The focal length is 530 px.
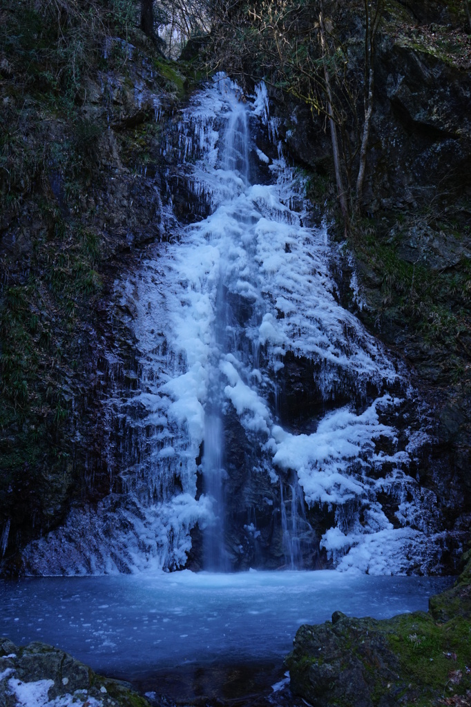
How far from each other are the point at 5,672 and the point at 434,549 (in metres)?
5.89

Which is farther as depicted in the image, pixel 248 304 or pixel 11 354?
pixel 248 304

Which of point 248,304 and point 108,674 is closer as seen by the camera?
point 108,674

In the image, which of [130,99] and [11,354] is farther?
[130,99]

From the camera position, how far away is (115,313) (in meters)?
8.57

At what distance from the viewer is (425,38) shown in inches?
429

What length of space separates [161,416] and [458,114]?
27.6 feet

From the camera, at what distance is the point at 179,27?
16.0 m

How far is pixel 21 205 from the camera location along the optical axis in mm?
8883

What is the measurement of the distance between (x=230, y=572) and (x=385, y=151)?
915cm

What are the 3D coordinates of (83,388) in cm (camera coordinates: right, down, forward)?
(-219, 50, 763)

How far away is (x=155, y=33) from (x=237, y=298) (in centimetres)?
997

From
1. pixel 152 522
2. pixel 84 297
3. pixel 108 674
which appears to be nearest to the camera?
pixel 108 674

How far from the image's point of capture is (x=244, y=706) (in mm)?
3162

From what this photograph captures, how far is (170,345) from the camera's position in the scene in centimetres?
839

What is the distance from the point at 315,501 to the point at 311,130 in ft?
29.7

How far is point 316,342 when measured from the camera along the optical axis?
864 centimetres

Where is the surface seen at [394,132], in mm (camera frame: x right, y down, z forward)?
(3399, -4726, 11289)

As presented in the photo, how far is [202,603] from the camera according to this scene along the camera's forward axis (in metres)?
5.14

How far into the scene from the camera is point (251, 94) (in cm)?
1371

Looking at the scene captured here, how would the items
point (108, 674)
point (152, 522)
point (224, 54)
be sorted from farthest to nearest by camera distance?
point (224, 54) > point (152, 522) > point (108, 674)

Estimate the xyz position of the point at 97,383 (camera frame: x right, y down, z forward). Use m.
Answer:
(-2.01, 0.44, 7.72)

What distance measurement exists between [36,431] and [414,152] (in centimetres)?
924
